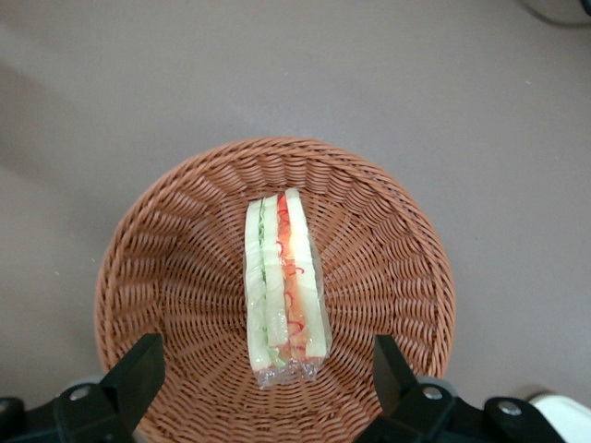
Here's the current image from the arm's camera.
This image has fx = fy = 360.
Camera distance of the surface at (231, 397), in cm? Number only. 33.4
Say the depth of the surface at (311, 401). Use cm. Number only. 33.5
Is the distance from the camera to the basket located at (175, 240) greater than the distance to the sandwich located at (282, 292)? yes
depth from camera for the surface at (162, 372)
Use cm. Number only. 14.9
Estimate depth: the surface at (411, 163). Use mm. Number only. 345
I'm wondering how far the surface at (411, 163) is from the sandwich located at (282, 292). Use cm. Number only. 19.1
